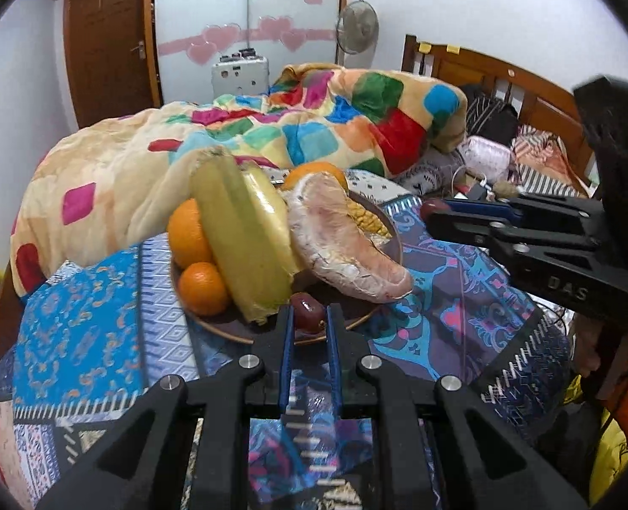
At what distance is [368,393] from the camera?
7.0cm

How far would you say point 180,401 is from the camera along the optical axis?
60mm

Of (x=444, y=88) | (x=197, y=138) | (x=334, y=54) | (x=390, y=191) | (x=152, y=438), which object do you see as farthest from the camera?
(x=334, y=54)

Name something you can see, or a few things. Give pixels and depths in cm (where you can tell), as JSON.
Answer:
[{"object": "peeled pomelo wedge", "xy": [344, 249], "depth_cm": 15.6}, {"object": "long yellow-green stalk", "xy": [242, 240], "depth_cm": 14.4}, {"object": "small orange", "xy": [203, 288], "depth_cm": 15.1}, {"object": "worktop", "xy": [82, 337]}, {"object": "brown plate", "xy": [395, 249], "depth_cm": 20.5}]

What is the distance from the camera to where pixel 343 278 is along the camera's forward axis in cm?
14.8

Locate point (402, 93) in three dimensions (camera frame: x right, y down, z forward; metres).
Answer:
(0.222, -0.400, 0.530)

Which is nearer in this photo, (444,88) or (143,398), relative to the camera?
(143,398)

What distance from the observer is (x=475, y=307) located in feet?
0.615

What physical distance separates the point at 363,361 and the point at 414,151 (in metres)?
0.586

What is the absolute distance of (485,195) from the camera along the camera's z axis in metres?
0.583

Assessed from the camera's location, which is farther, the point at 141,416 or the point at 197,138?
the point at 197,138

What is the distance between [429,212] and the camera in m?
0.152

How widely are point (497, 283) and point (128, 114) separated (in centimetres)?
277.4

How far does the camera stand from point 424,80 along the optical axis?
508 mm

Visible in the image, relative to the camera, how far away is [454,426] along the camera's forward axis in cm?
4.9

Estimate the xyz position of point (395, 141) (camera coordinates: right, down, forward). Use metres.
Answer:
(0.192, -0.265, 0.549)

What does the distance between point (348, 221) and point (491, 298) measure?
0.154 meters

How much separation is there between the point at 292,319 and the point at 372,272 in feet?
0.214
